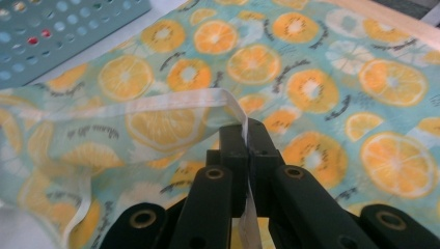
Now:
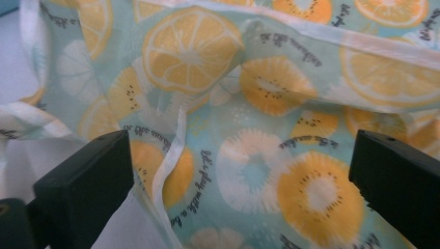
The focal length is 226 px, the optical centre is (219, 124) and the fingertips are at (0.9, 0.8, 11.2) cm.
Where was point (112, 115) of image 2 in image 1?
[39, 186]
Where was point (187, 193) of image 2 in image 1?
[91, 236]
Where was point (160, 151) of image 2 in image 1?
[73, 207]
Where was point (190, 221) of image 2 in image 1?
out of view
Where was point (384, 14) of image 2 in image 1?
[248, 75]
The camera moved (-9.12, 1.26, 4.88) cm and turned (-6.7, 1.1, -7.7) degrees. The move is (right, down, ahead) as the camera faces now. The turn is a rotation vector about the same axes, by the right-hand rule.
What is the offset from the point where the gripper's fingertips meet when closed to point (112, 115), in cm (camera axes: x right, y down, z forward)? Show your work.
Same point in image 1: (39, 186)
Lens distortion: small
Corrected for the turn = (39, 186) rotated by (6.7, -1.1, 7.7) degrees = (30, 135)
Disparity in x = 30 − 112 = -82 px
Pixels from centre = 30 − 219 = -189 px
Depth = (focal length × move right − pixels from centre × move ahead) / disparity = (226 × (-9.12) − (-189) × 4.88) / (-82) = (-2061.12 − (-922.32)) / (-82) = -1138.8 / (-82) = 13.9 cm
Right of the camera = (x − centre x) × depth / focal length = (112 − 219) × 13.9 / 226 = -6.6 cm
Down from the camera = (y − centre y) × depth / focal length = (115 − 124) × 13.9 / 226 = -0.6 cm
Offset = (right, down, depth) − fingertips = (-6.6, -0.6, 13.9) − (0.9, 0.8, 11.2) = (-7.5, -1.4, 2.7) cm
Between the fingers? no
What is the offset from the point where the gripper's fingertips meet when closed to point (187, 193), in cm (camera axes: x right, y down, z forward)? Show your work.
Same point in image 1: (91, 236)
Lens distortion: small
Corrected for the turn = (91, 236) rotated by (6.7, -1.1, 7.7) degrees = (79, 188)
Disparity in x = 79 − 187 = -108 px
Pixels from centre = 79 − 219 = -140 px
Depth = (focal length × move right − pixels from centre × move ahead) / disparity = (226 × (-9.12) − (-140) × 4.88) / (-108) = (-2061.12 − (-683.2)) / (-108) = -1377.92 / (-108) = 12.8 cm
Right of the camera = (x − centre x) × depth / focal length = (187 − 219) × 12.8 / 226 = -1.8 cm
Down from the camera = (y − centre y) × depth / focal length = (193 − 124) × 12.8 / 226 = 3.9 cm
Offset = (right, down, depth) − fingertips = (-1.8, 3.9, 12.8) − (0.9, 0.8, 11.2) = (-2.7, 3.1, 1.6) cm
Between the fingers? no
